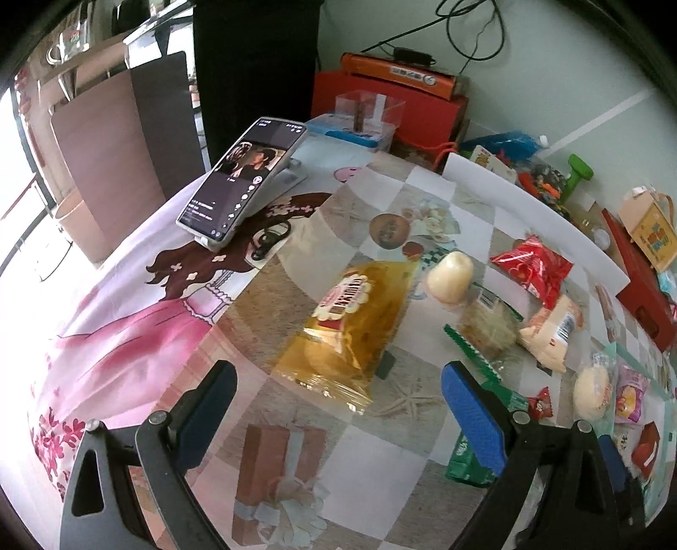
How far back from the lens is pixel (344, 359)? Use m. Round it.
Maybe 0.13 m.
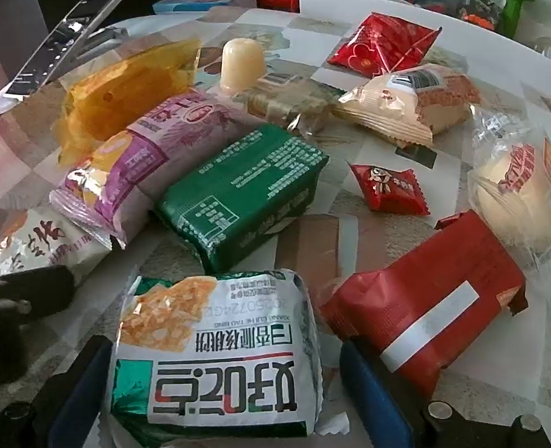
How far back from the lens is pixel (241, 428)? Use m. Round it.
Maybe 0.08 m.
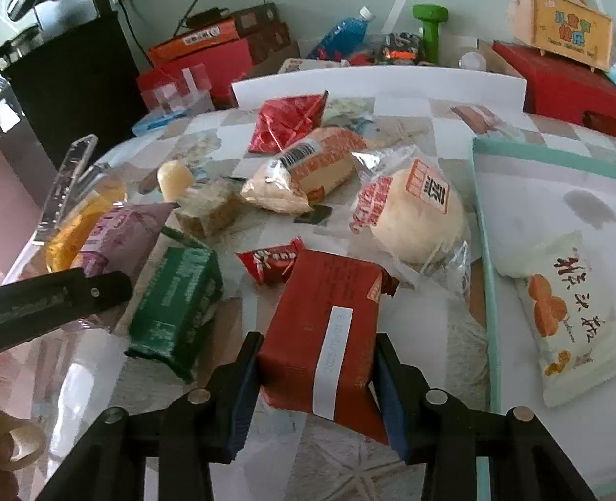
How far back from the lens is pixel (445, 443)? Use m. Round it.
Maybe 0.05 m.
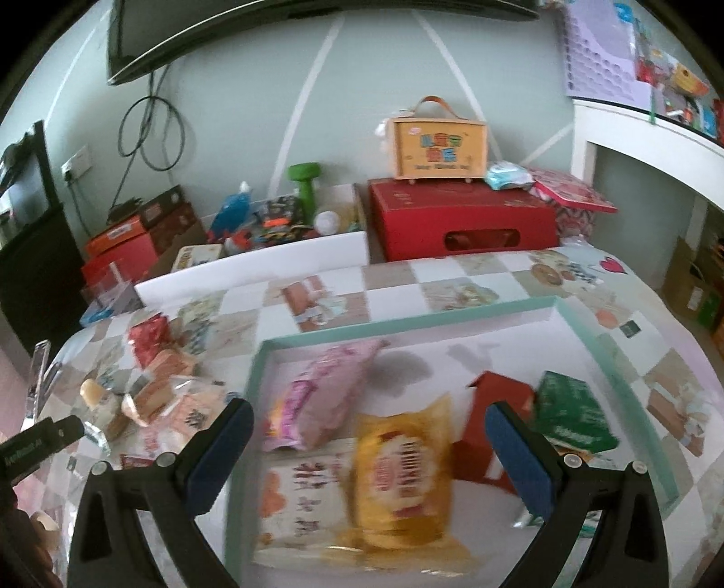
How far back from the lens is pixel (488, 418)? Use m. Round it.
Maybe 0.10 m.
